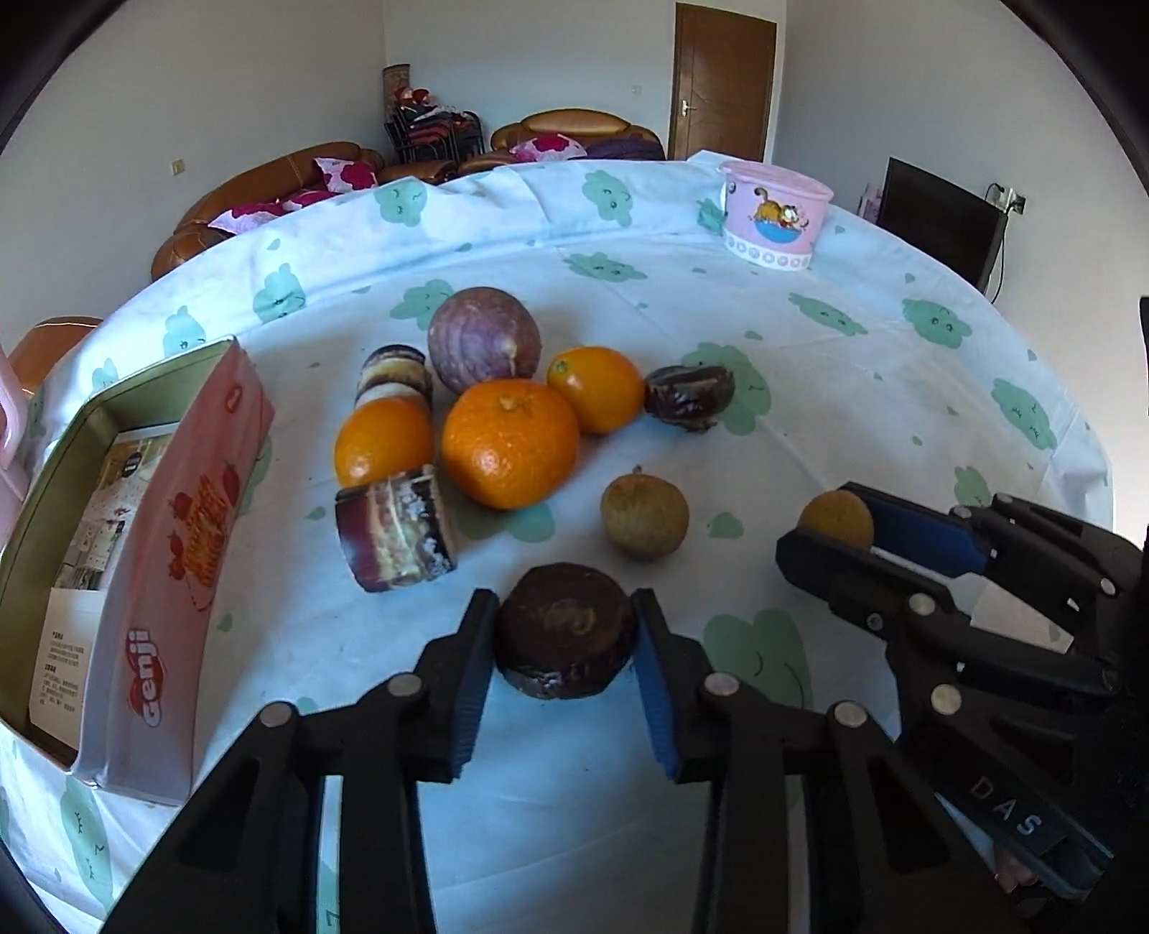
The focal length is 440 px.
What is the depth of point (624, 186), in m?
0.323
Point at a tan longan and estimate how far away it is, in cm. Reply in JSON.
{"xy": [644, 510], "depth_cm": 12.6}
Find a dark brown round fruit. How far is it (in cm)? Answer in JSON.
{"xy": [564, 625], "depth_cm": 10.1}
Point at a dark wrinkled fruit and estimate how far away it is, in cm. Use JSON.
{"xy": [689, 397], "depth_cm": 15.4}
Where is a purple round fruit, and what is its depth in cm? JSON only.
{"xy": [482, 339], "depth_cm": 15.5}
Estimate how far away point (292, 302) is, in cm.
26.4
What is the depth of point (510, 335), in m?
0.157
